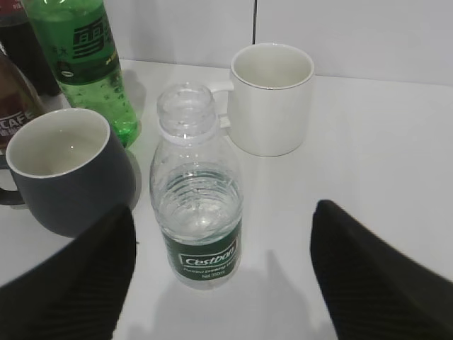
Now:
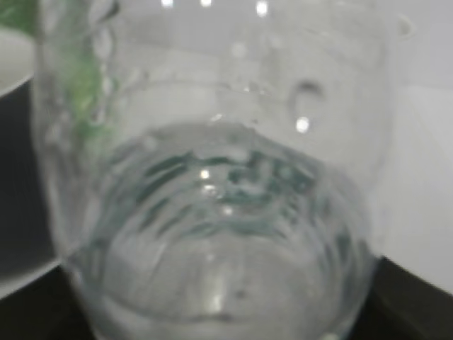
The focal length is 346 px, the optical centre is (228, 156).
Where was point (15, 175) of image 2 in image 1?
[107, 185]
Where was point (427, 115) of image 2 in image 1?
[347, 106]
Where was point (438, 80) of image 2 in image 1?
[365, 73]
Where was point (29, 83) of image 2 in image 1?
[107, 146]
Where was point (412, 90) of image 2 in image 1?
[343, 84]
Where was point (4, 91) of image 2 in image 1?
[99, 154]
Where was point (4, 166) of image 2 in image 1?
[103, 183]
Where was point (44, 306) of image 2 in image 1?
on the gripper
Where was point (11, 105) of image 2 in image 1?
[102, 158]
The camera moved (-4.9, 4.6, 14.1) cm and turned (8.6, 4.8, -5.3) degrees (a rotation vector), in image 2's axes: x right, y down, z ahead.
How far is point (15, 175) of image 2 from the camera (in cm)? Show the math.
Match in image 1: (107, 185)
Lens distortion: small
Corrected for the turn = (107, 185) rotated by (-8.6, -4.8, 5.3) degrees = (65, 227)
Parallax in y = 227 − 175 = 52 px
Pixels from centre = 227 − 156 = 71 px
Depth = (focal length × move down − pixels from centre × move ahead) ÷ parallax = (346 × 4.6 − 71 × 14.1) ÷ 52 = (1591.6 − 1001.1) ÷ 52 = 590.5 ÷ 52 = 11.4 cm
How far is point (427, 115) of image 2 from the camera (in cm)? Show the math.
Match in image 1: (347, 106)
Lens distortion: small
Corrected for the turn = (347, 106) rotated by (-8.6, -4.8, 5.3) degrees = (316, 168)
Parallax in x = 316 − 427 = -111 px
Pixels from centre = 316 − 228 = 88 px
Depth = (focal length × move right − pixels from centre × move ahead) ÷ parallax = (346 × (-4.9) − 88 × 14.1) ÷ (-111) = (-1695.4 − 1240.8) ÷ (-111) = -2936.2 ÷ (-111) = 26.5 cm
